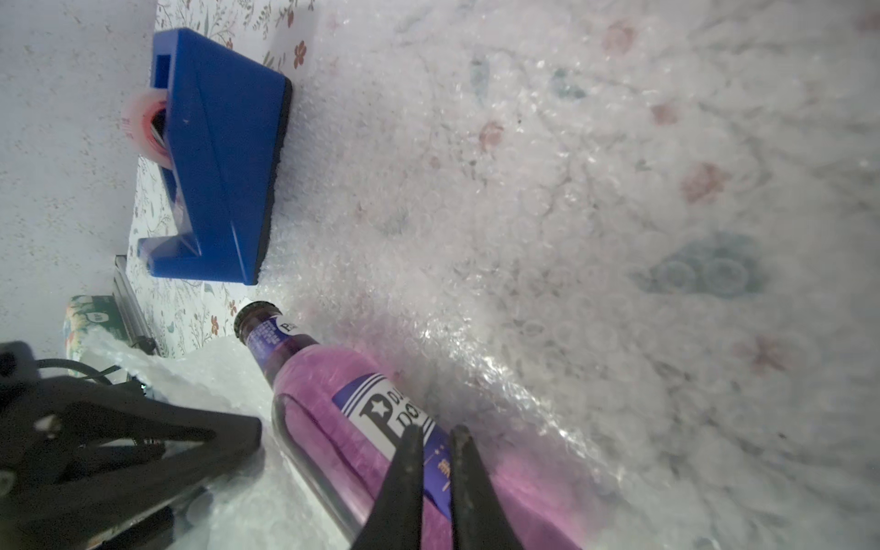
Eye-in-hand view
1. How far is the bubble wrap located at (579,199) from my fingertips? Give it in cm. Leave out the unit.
9.4
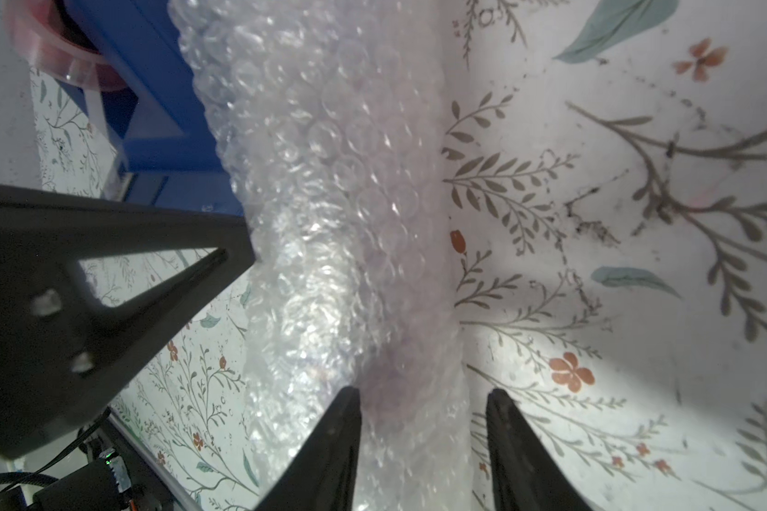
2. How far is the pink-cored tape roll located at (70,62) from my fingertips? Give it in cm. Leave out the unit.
21.6
